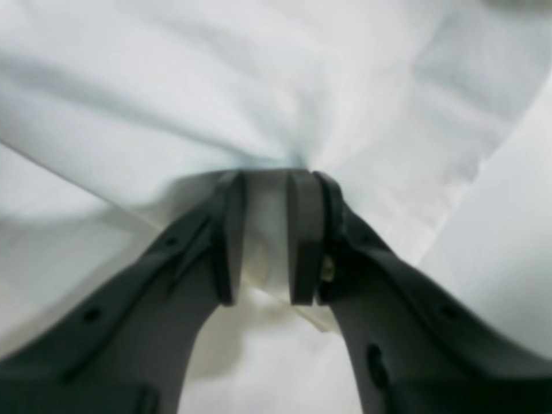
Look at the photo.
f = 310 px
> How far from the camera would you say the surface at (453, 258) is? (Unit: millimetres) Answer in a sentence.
The estimated depth of the surface at (453, 258) from the camera is 169 millimetres.
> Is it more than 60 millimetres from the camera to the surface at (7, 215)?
Yes.
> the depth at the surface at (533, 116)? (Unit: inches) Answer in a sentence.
The surface at (533, 116) is at a depth of 6.5 inches.
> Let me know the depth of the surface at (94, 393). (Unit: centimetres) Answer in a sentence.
The distance between the lens and the surface at (94, 393) is 4.3 centimetres.
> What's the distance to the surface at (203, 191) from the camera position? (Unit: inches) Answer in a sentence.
The surface at (203, 191) lies at roughly 4.6 inches from the camera.
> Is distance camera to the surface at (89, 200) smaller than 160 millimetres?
Yes.
